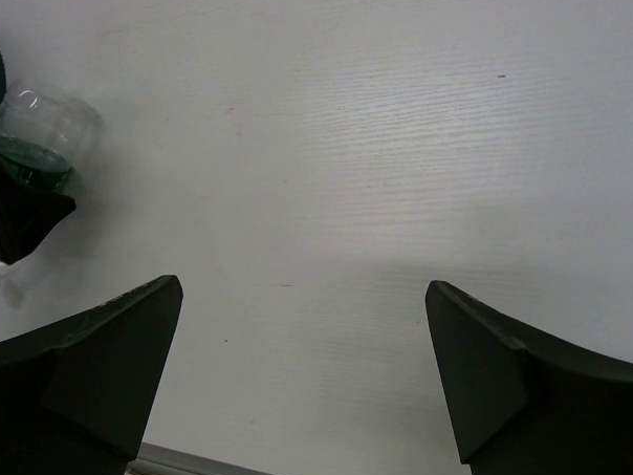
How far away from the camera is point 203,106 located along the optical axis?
0.348 meters

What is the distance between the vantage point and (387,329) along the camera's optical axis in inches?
11.59

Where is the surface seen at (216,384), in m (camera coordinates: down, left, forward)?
(0.126, 0.086, 0.350)

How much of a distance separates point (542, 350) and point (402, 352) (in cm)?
21.7

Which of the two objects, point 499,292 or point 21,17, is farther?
point 21,17

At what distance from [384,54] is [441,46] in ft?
0.129

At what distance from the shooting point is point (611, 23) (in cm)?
24.1

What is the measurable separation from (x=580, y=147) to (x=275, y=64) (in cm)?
22.2

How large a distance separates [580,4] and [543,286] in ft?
0.567

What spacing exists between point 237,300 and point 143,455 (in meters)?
0.189

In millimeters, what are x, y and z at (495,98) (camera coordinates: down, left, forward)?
(-90, -116, 264)

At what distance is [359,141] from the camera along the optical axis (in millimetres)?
298

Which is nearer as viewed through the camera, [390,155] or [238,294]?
[390,155]

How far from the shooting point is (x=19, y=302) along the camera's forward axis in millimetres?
444

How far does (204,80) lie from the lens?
34.7 cm

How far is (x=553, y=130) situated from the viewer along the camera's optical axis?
252 mm

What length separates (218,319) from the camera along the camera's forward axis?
1.140 feet

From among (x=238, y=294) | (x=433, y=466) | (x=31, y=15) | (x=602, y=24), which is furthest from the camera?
(x=31, y=15)

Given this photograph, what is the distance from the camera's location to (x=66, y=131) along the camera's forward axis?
0.410 m

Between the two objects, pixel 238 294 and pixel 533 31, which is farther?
pixel 238 294

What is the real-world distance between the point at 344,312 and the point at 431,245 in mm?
81

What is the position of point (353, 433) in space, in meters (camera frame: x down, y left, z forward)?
(0.148, -0.028, 0.306)

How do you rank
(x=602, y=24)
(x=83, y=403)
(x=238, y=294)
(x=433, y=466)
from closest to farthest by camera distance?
(x=83, y=403), (x=602, y=24), (x=433, y=466), (x=238, y=294)
